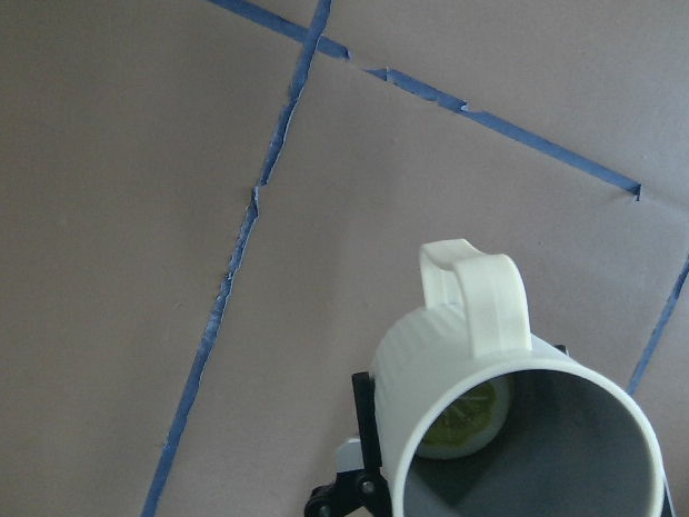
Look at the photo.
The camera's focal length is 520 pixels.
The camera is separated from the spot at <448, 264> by 7.5 in.
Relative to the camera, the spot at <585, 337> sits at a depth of 20.3 in.
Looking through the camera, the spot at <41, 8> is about 13.2 in away.
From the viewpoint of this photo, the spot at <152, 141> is 14.6 in away.
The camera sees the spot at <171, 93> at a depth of 14.5 in.
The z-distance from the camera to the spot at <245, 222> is 15.7 in.
